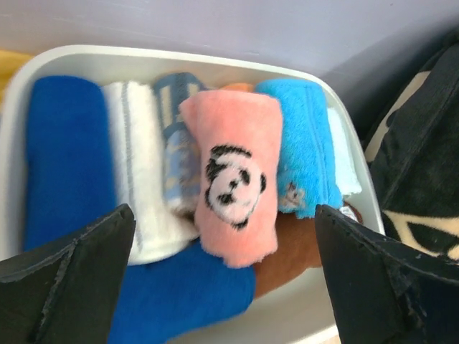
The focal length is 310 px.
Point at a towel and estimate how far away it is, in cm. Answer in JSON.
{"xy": [164, 233], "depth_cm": 25.8}
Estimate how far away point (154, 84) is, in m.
0.287
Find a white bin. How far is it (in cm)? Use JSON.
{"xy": [287, 317], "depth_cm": 30.7}
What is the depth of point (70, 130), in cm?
23.9
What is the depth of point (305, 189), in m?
0.275
